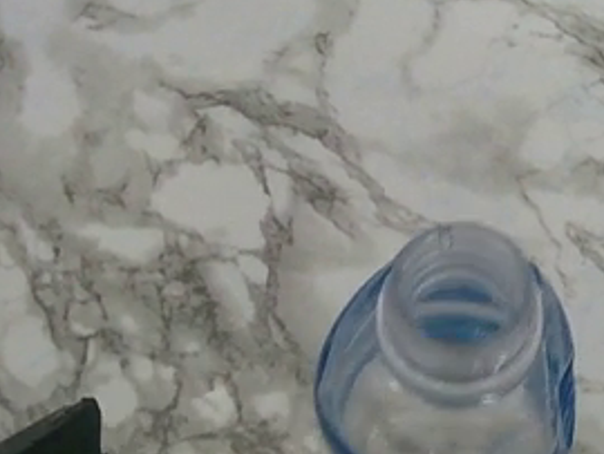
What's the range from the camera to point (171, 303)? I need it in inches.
about 15.3 in
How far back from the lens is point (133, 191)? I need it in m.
about 0.414 m
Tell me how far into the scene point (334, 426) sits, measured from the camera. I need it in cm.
about 18.9 cm
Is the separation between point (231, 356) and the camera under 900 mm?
yes
